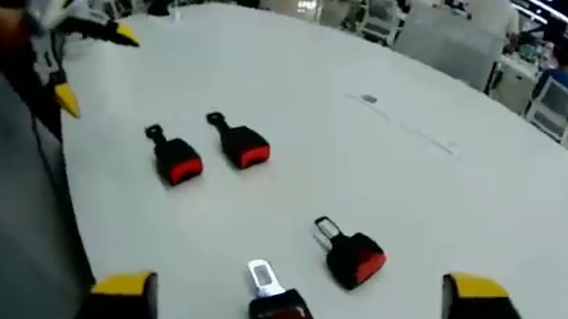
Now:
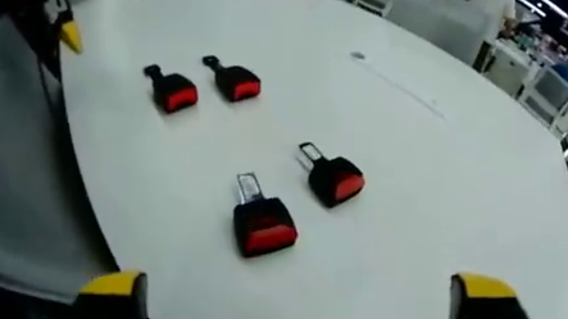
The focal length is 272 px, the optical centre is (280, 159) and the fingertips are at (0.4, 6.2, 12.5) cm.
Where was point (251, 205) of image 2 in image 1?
[268, 300]
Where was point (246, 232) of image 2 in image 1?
out of view
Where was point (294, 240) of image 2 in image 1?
out of view
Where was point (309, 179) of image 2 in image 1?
[327, 260]
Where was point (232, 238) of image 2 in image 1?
out of view
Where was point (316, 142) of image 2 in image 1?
[332, 216]
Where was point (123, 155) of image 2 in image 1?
[126, 235]
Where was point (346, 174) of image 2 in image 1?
[367, 254]
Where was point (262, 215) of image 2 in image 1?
[279, 311]
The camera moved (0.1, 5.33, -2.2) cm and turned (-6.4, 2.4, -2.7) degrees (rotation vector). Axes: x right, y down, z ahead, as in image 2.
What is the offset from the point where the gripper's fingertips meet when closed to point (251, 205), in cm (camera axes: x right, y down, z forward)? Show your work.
Match in image 1: (268, 300)
Lens distortion: too large to triangulate
Depth by eye ≈ 24.1 cm
Right of the camera = (x − centre x) × depth ÷ focal length = (251 − 280) × 24.1 ÷ 272 = -2.6 cm
Down from the camera = (y − centre y) × depth ÷ focal length = (205 − 159) × 24.1 ÷ 272 = 4.1 cm
Offset = (right, down, depth) − fingertips = (-2.6, 4.1, 24.1) − (0.4, 6.2, 12.5) = (-3.0, -2.1, 11.6) cm
Between the fingers? no
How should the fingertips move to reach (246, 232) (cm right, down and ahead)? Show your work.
Match in image 1: out of view, so can't triangulate
Depth by eye ≈ 22.4 cm
Right of the camera ≈ -2.9 cm
Down from the camera ≈ 6.3 cm
Offset = (right, down, depth) − fingertips = (-2.9, 6.3, 22.4) − (0.4, 6.2, 12.5) = (-3.3, 0.1, 9.9) cm
Between the fingers? no
